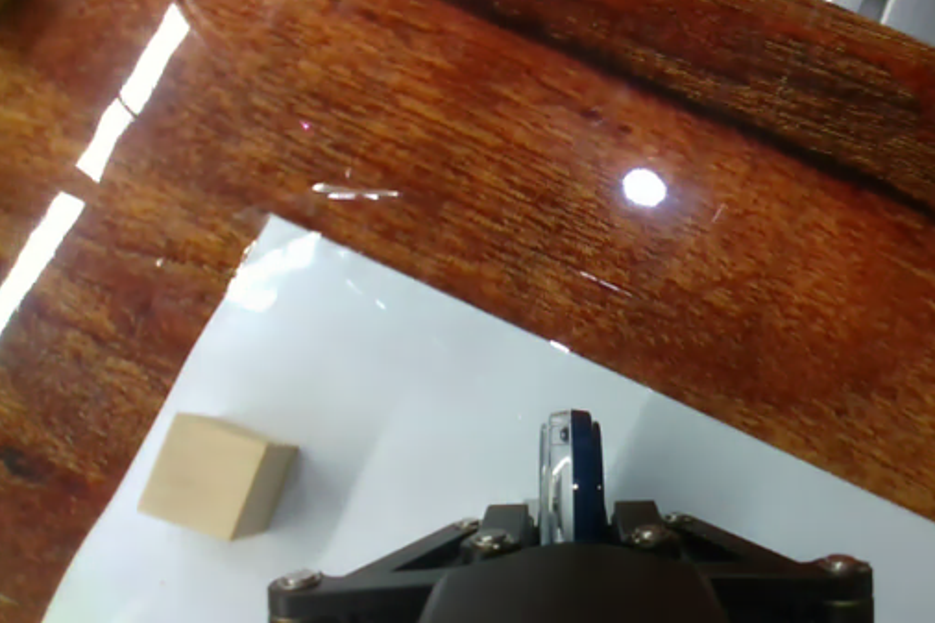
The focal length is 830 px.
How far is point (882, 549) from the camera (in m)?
0.278
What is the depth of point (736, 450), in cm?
28.4
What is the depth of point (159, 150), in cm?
30.2
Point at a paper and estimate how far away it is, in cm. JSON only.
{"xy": [348, 363], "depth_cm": 28.7}
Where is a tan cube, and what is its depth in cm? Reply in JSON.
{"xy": [220, 468], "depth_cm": 25.1}
